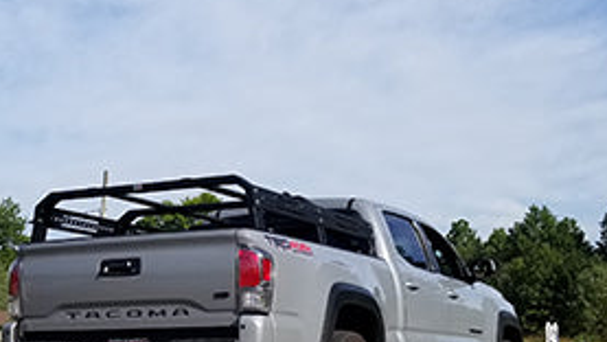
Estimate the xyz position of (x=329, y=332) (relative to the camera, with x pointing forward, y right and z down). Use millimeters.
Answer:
(7495, 179, 1138)

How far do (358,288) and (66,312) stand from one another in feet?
7.17

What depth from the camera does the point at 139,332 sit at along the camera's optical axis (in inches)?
284

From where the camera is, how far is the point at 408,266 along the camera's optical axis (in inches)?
367

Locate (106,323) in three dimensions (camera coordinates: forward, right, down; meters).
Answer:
(7.30, -1.38, 1.07)

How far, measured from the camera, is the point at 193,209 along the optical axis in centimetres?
819

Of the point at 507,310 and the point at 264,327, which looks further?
the point at 507,310

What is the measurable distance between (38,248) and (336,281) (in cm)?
220

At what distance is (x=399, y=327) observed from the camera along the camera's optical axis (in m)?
8.83

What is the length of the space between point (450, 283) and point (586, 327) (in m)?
68.9

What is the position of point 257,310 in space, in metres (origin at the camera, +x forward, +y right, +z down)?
(6.83, -0.30, 0.90)

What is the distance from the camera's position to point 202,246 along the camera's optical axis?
6973 mm

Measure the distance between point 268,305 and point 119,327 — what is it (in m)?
1.13

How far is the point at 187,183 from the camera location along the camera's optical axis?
7.05m

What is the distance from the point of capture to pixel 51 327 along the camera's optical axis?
7513mm

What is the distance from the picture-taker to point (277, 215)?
829cm

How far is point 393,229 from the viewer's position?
9.49m

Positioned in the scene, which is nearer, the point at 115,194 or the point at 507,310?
the point at 115,194

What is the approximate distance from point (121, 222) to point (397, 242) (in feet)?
8.06

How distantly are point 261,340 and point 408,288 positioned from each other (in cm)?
260
